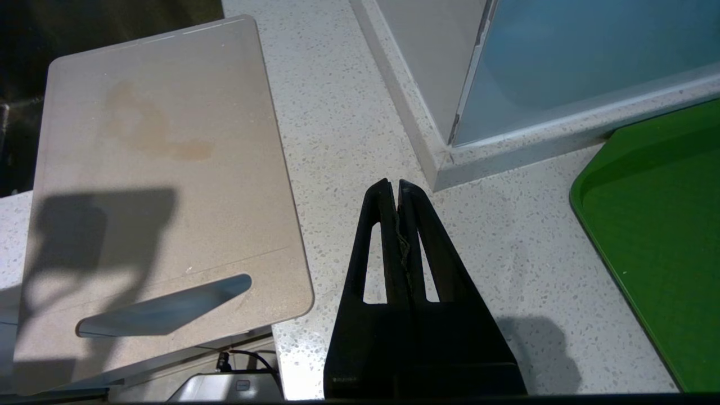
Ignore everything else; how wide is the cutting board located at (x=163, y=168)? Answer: It measures about 0.273 metres.
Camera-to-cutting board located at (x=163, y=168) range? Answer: Depth: 0.397 metres.
